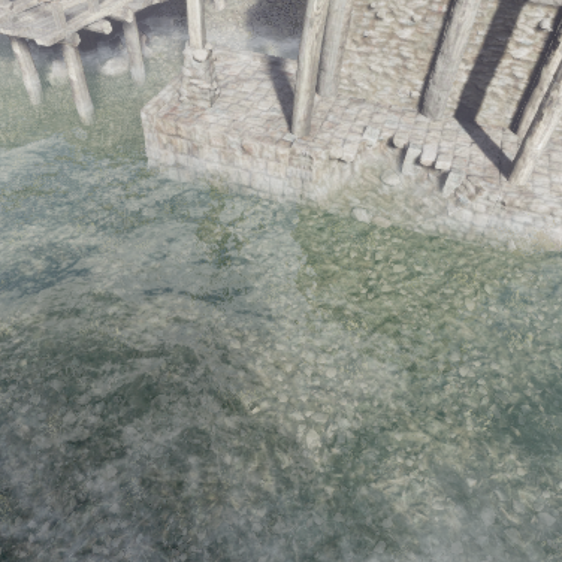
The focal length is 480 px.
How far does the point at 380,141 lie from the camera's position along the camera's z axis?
11031mm

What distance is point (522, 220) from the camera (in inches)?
387

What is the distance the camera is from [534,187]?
32.7 ft

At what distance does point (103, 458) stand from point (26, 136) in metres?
10.1

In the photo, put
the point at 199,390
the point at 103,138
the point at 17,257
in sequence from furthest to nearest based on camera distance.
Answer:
the point at 103,138, the point at 17,257, the point at 199,390

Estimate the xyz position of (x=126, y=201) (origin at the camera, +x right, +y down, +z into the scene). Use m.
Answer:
(-3.73, -1.92, 11.38)

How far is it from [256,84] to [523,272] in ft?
25.4

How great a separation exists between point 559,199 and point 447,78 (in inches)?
143

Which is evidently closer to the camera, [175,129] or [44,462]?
[44,462]

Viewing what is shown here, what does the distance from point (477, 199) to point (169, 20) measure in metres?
13.3

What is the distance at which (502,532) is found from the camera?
6.62 m

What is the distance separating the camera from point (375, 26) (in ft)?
35.7

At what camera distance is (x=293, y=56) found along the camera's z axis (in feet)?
51.0

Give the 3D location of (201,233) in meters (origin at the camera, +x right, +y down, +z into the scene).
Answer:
(-1.80, -1.05, 10.62)

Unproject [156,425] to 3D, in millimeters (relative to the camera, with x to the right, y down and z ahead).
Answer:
(-1997, 2293, 7532)

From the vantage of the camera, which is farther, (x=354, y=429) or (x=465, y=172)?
(x=465, y=172)

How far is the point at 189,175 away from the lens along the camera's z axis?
11861 mm

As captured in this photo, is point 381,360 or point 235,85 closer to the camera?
point 381,360

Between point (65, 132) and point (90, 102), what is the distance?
111cm

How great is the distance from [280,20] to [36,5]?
7.80m

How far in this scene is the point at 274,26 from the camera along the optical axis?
16.6 meters

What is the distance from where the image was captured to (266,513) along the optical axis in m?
6.66

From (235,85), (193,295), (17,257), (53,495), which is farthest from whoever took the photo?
(235,85)
